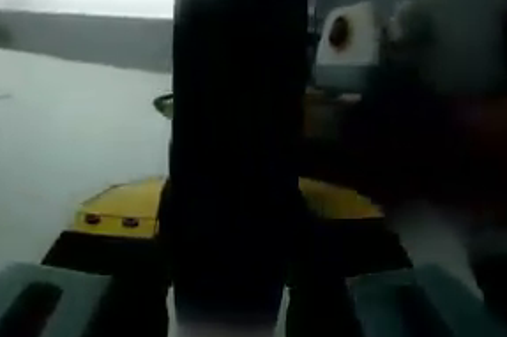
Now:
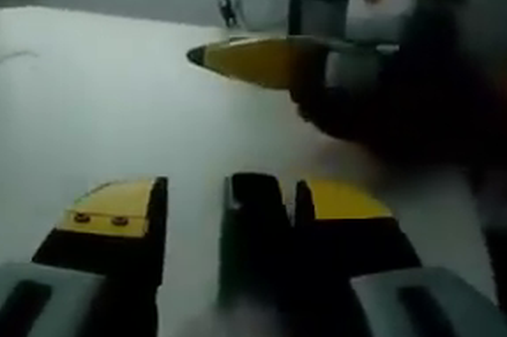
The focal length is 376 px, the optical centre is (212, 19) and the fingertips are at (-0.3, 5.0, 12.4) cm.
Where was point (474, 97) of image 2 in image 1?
[449, 138]
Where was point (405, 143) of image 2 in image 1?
[383, 181]
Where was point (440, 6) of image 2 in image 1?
[407, 54]
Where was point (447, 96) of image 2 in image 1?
[423, 137]
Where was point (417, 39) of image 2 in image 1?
[387, 84]
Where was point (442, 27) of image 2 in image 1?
[411, 74]
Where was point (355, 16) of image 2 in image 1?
[324, 63]
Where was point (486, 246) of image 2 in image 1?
[471, 268]
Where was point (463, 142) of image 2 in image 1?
[440, 176]
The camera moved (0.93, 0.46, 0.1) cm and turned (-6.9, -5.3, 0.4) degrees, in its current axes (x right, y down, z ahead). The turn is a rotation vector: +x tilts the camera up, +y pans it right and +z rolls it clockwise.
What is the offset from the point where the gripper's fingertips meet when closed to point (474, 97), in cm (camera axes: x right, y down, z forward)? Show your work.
Same point in image 1: (449, 138)
Lens distortion: too large to triangulate
Depth ≈ 23.2 cm
Right of the camera ≈ 20.0 cm
Down from the camera ≈ 6.0 cm
Offset = (right, down, depth) − fingertips = (20.0, 6.0, 23.2) − (-0.3, 5.0, 12.4) = (20.3, 1.0, 10.8) cm
Between the fingers? no
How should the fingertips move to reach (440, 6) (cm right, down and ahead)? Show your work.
Same point in image 1: (407, 54)
Lens distortion: too large to triangulate
Depth ≈ 22.4 cm
Right of the camera ≈ 15.7 cm
Down from the camera ≈ -0.9 cm
Offset = (right, down, depth) − fingertips = (15.7, -0.9, 22.4) − (-0.3, 5.0, 12.4) = (16.0, -5.9, 10.0) cm
Between the fingers? no
